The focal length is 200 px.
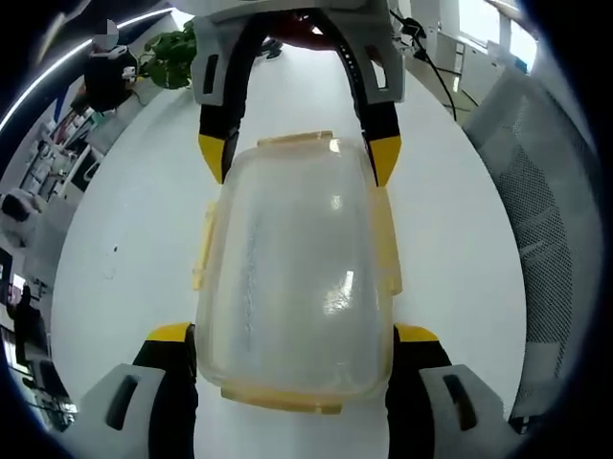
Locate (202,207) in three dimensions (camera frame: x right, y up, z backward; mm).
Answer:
(-130, 31, -241)

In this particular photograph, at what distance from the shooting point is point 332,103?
293 millimetres

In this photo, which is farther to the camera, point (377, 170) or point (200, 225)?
point (200, 225)

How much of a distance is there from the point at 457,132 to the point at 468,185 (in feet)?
0.383

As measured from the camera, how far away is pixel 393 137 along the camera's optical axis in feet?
0.344

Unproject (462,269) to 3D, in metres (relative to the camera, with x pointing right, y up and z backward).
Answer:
(0.152, -0.036, -0.147)

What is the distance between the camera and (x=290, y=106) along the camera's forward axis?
311 mm

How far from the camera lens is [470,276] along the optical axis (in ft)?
0.463

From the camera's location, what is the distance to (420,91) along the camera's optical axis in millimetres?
285

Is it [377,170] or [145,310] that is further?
[145,310]

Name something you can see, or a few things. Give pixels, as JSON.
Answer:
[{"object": "round white table", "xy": [124, 220]}, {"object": "green plant", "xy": [170, 55]}]

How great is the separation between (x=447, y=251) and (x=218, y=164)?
21.2cm

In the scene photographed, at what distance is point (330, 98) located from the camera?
302 millimetres

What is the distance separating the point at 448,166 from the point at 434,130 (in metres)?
0.078

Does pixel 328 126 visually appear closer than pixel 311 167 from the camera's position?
No

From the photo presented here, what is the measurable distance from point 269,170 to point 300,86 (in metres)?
0.310

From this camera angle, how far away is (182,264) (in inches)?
8.25

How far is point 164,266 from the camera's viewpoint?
215mm
